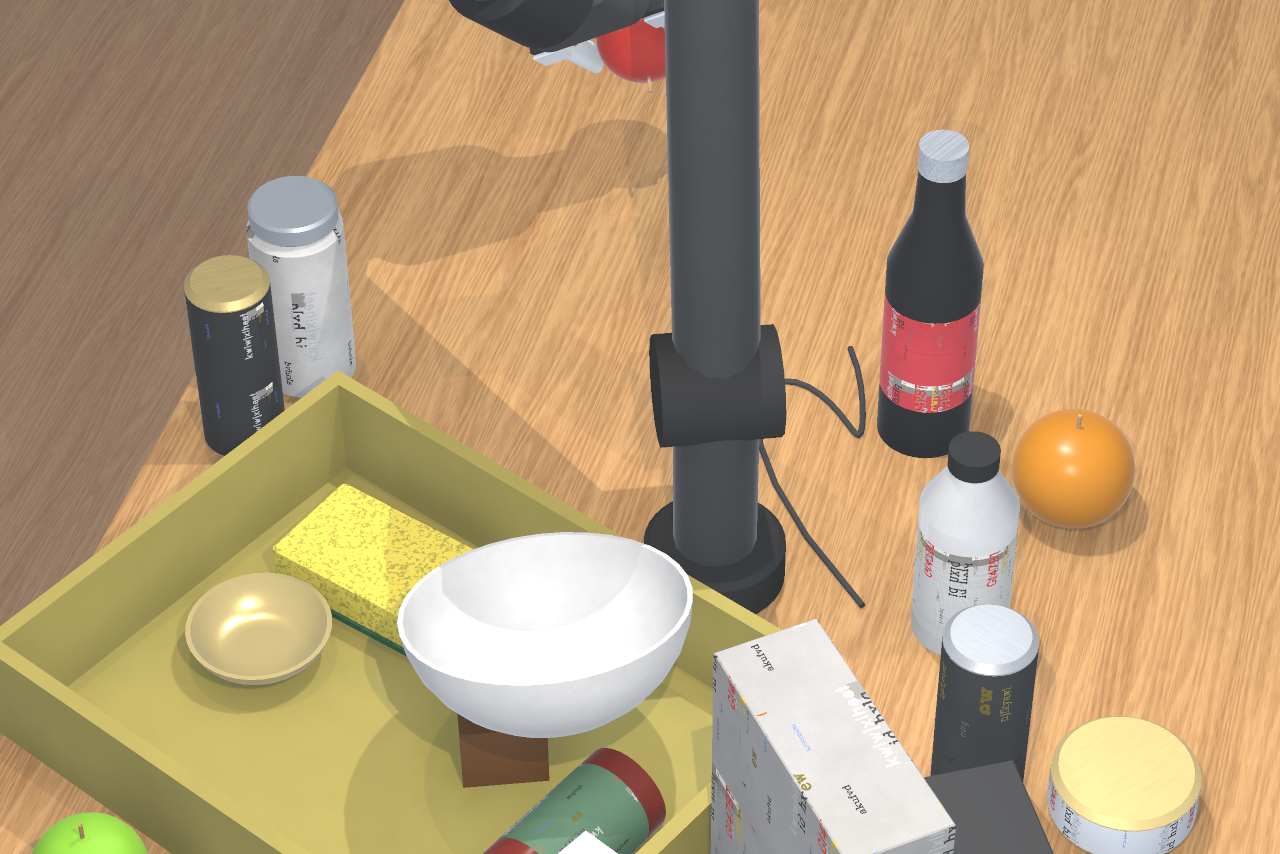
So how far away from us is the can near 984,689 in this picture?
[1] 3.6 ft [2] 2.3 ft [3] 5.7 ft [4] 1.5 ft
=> 3
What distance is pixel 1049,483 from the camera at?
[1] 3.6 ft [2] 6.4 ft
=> 2
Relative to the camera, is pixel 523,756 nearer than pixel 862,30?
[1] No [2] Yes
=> 2
